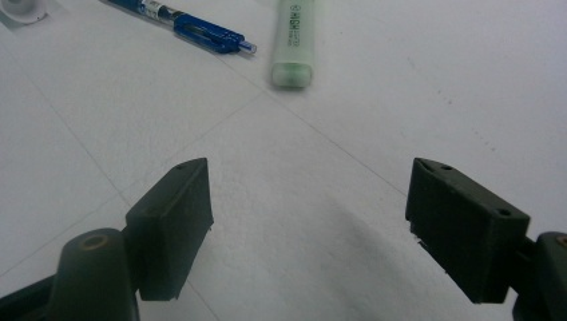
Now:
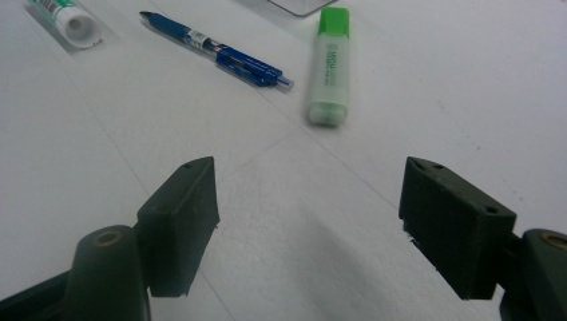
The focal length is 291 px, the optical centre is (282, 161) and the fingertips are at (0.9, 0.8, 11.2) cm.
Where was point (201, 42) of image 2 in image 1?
[156, 10]
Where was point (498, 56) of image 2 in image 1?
[468, 12]
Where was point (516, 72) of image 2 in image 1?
[487, 27]
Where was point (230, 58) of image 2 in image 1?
[188, 25]
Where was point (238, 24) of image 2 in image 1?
out of view
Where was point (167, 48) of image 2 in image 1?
[120, 20]
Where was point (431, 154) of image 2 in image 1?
[402, 111]
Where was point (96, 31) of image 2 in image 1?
[41, 4]
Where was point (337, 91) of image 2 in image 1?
[301, 51]
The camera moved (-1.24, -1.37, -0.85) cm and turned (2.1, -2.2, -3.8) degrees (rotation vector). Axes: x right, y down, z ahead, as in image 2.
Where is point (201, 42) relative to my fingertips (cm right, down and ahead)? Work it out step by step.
In image 1: (156, 10)
Lens distortion: small
With the camera's turn undone = (156, 10) rotated by (-2.1, 2.2, 3.8) degrees = (181, 18)
Disparity in y = 18 - 42 = -24 px
Pixels from centre = 18 - 161 = -143 px
Depth = (focal length * move down - pixels from centre * move ahead) / disparity = (291 * (-1.37) - (-143) * (-0.85)) / (-24) = (-398.67 - 121.55) / (-24) = -520.22 / (-24) = 21.7 cm
Right of the camera = (x - centre x) * depth / focal length = (201 - 282) * 21.7 / 291 = -6.0 cm
Down from the camera = (y - centre y) * depth / focal length = (42 - 161) * 21.7 / 291 = -8.9 cm
From the fingertips = (right, down, depth) - fingertips = (-6.0, -8.9, 21.7) - (0.9, 0.8, 11.2) = (-6.9, -9.7, 10.5) cm
Between the fingers? no
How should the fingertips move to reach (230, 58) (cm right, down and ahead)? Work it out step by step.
In image 1: (188, 25)
Lens distortion: small
With the camera's turn undone = (188, 25) rotated by (-2.1, 2.2, 3.8) degrees = (210, 34)
Disparity in y = 34 - 58 = -24 px
Pixels from centre = 34 - 161 = -127 px
Depth = (focal length * move down - pixels from centre * move ahead) / disparity = (291 * (-1.37) - (-127) * (-0.85)) / (-24) = (-398.67 - 107.95) / (-24) = -506.62 / (-24) = 21.1 cm
Right of the camera = (x - centre x) * depth / focal length = (230 - 282) * 21.1 / 291 = -3.8 cm
Down from the camera = (y - centre y) * depth / focal length = (58 - 161) * 21.1 / 291 = -7.5 cm
From the fingertips = (right, down, depth) - fingertips = (-3.8, -7.5, 21.1) - (0.9, 0.8, 11.2) = (-4.7, -8.3, 9.9) cm
Between the fingers? no
